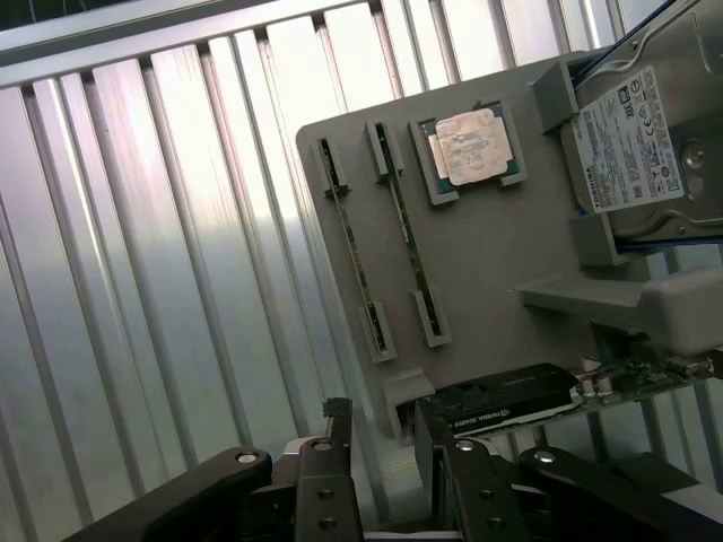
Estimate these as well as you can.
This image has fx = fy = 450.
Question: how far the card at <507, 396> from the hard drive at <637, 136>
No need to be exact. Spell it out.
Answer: One hundred forty-seven millimetres

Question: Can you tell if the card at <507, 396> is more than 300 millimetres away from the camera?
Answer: No

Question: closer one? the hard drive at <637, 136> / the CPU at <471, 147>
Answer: The hard drive

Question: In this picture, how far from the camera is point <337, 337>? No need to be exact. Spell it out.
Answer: Three hundred three millimetres

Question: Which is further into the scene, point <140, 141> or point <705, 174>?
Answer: Point <140, 141>

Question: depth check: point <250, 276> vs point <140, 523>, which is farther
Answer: Point <250, 276>

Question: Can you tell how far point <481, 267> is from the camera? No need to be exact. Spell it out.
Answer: Two hundred ninety-five millimetres

